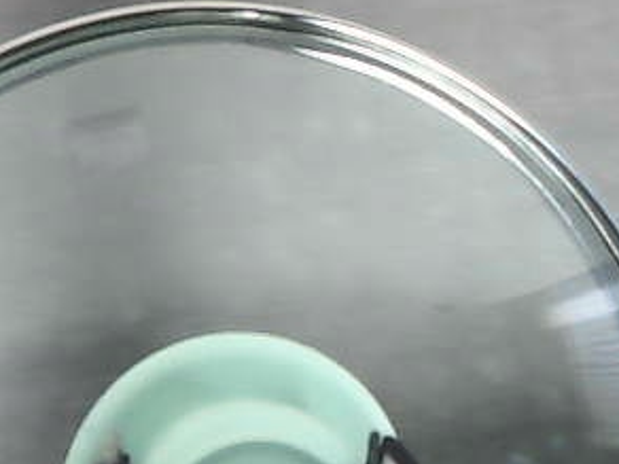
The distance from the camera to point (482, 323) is 14.4 in.
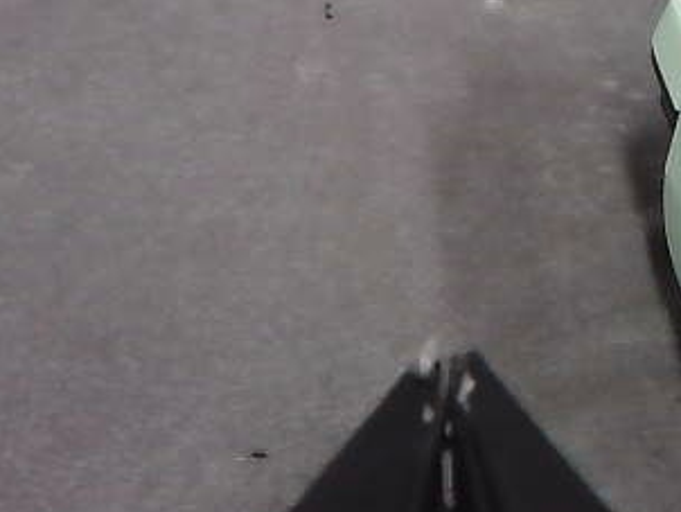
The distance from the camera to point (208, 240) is 13.0 in.
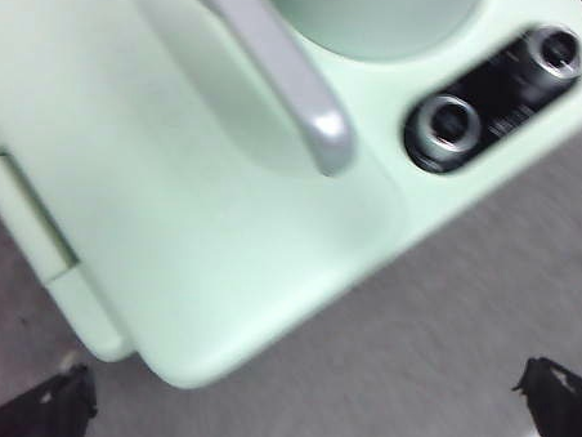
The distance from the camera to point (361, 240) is 12.3 in.
